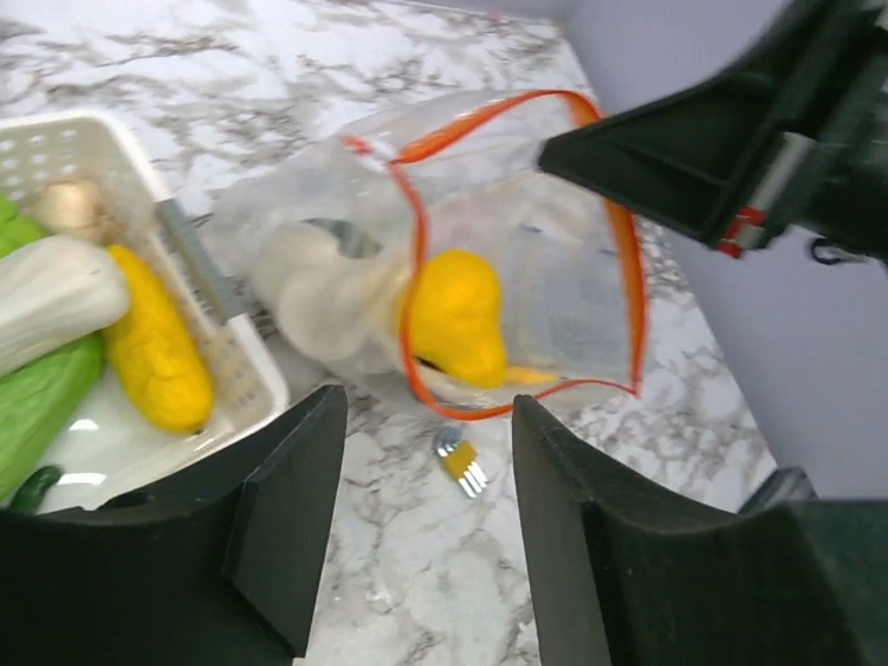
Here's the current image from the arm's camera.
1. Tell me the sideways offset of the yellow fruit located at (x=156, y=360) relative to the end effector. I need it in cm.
left: 16.4 cm
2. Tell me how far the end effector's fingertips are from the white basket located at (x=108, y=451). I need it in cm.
~27.5 cm
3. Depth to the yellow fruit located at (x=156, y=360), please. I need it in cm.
~31.6 cm
